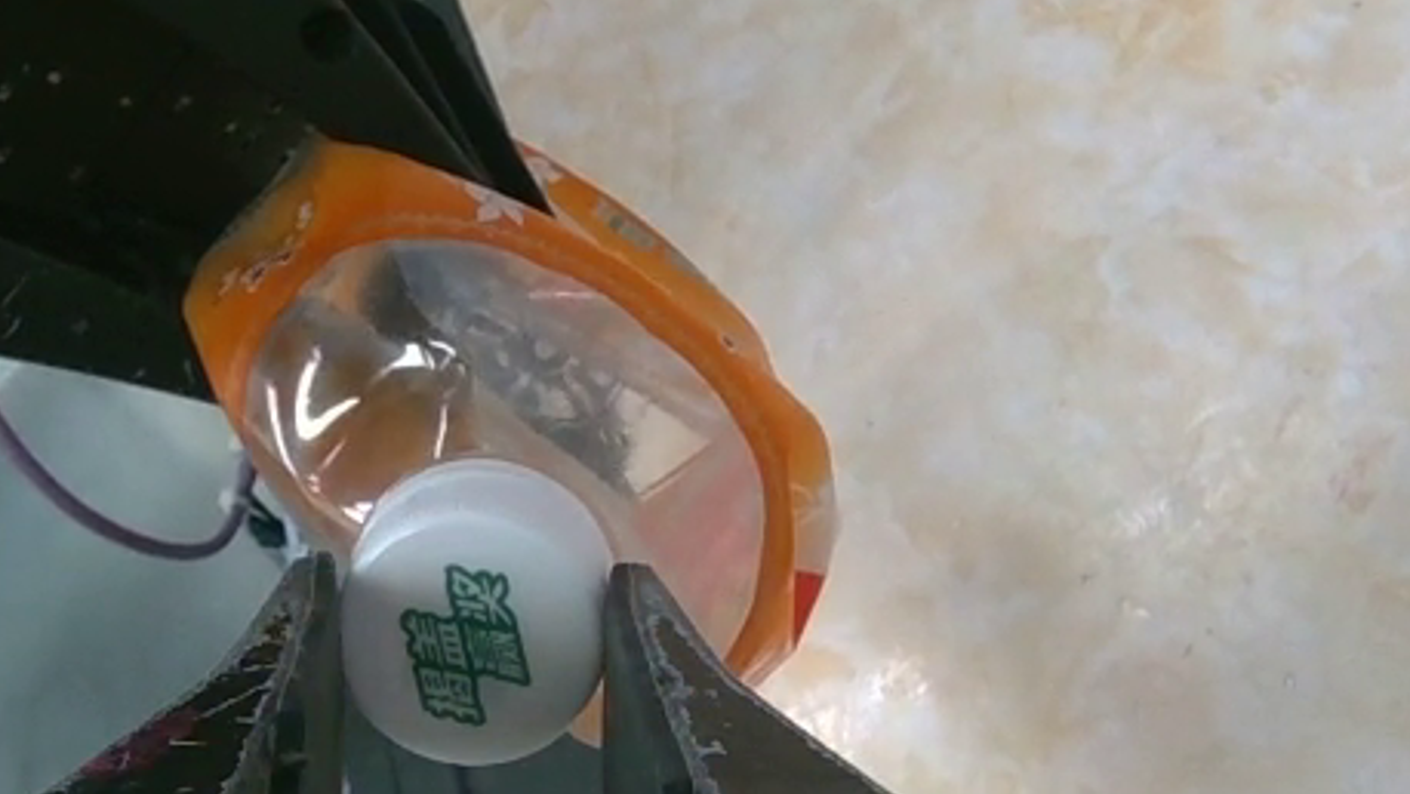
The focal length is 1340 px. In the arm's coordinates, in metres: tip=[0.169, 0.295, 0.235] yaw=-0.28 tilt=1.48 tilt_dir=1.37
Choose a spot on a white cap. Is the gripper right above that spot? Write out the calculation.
White cap: pixel (472, 592)
Going straight down, the gripper lands at: (488, 592)
Error right in the picture: about 0.005 m
Error up in the picture: about -0.004 m
Picture right, in the arm's axes = (cos(yaw), sin(yaw)) = (cos(-0.28), sin(-0.28)) = (0.961, -0.276)
Picture up, in the arm's axes = (-sin(yaw), cos(yaw)) = (0.276, 0.961)
Move = error right * picture right + error up * picture up = 0.005 * (0.961, -0.276) + (-0.004) * (0.276, 0.961) = (0.004, -0.005) m
New position = tip + move = (0.169, 0.295) + (0.004, -0.005) = (0.173, 0.290) m
Length of the move = sqrt(0.004^2 + (-0.005)^2) = 0.006 m
Lined up (within 0.02 m)? 0.006 < 0.02, so yes
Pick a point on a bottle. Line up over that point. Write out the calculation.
Bottle: pixel (518, 417)
Going straight down, the gripper lands at: (488, 592)
Error right in the picture: about -0.006 m, after correcting for the viewing angle (in raw pixels, the point is right of the landing spot)
Error up in the picture: about 0.033 m
Picture right, in the arm's axes = (cos(yaw), sin(yaw)) = (cos(-0.28), sin(-0.28)) = (0.961, -0.276)
Picture up, in the arm's axes = (-sin(yaw), cos(yaw)) = (0.276, 0.961)
Move = error right * picture right + error up * picture up = -0.006 * (0.961, -0.276) + 0.033 * (0.276, 0.961) = (0.003, 0.033) m
New position = tip + move = (0.169, 0.295) + (0.003, 0.033) = (0.172, 0.328) m
Length of the move = sqrt(0.003^2 + 0.033^2) = 0.033 m
Already lined up (within 0.02 m)? 0.033 >= 0.02, so no
